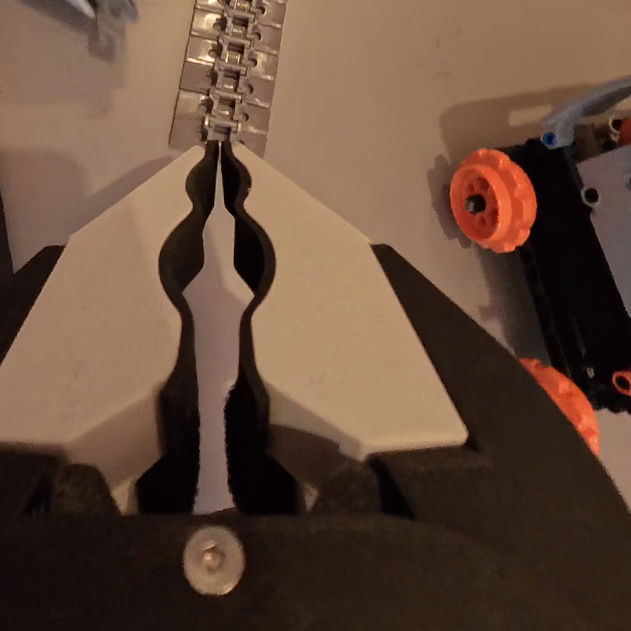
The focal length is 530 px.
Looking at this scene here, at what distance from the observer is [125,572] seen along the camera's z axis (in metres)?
0.053

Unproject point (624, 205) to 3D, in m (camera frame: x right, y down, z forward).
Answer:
(0.098, -0.039, 0.188)

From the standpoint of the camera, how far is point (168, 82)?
0.190 meters

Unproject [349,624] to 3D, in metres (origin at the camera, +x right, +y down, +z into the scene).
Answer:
(0.002, 0.025, 0.054)

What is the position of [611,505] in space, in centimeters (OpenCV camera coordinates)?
(3.1, 1.9, 7.1)

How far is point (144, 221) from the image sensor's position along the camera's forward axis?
95 mm

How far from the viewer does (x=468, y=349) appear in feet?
0.276

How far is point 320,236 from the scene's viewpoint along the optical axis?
0.322 feet

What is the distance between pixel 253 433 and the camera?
206 millimetres

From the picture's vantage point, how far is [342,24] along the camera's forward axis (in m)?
0.215

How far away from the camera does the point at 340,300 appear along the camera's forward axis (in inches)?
3.44

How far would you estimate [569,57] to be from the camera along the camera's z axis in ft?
0.837
